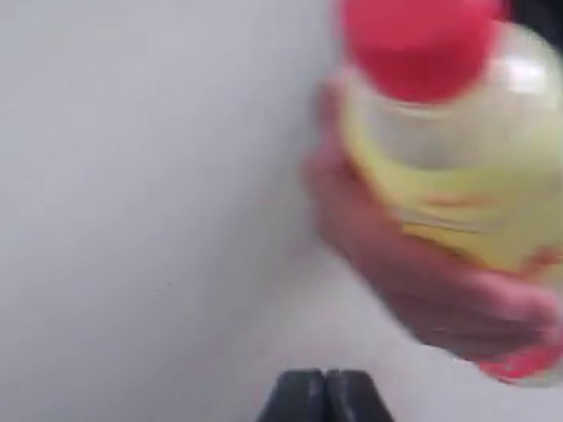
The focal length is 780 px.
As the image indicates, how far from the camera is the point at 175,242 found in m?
0.385

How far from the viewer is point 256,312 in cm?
38.6

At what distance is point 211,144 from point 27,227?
0.097 m

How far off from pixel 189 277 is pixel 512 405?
0.182m

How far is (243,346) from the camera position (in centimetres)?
38.0

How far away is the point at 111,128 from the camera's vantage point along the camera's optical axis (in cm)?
39.3

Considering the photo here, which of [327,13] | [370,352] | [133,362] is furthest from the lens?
[327,13]

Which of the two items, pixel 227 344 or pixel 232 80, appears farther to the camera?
pixel 232 80

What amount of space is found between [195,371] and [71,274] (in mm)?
73

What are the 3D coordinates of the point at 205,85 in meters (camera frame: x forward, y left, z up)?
(0.413, 0.039, 0.065)

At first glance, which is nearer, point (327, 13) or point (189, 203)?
point (189, 203)

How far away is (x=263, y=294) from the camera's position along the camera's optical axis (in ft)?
1.277

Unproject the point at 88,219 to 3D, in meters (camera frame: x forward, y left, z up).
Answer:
(0.377, 0.091, -0.004)

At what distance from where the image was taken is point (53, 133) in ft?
1.260

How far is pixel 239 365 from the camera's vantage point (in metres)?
0.377

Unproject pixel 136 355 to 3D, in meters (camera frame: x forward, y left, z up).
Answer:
(0.365, 0.066, -0.067)

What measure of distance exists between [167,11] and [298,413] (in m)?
0.350

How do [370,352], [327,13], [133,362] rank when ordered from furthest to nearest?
[327,13] > [370,352] > [133,362]

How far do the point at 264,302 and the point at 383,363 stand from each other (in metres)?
0.068

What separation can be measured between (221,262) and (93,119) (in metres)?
0.094

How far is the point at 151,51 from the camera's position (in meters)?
0.410

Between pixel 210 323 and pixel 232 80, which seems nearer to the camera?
pixel 210 323

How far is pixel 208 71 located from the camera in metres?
0.416
